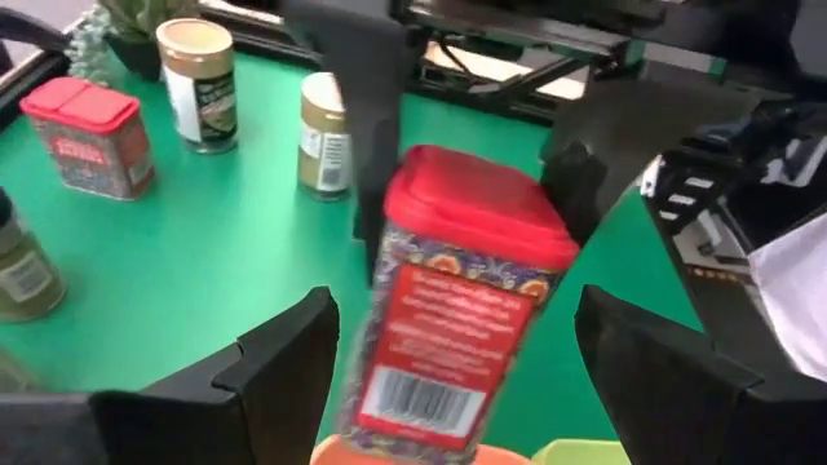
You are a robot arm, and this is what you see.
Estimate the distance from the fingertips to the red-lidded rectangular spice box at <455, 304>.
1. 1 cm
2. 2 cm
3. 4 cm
1. 1 cm
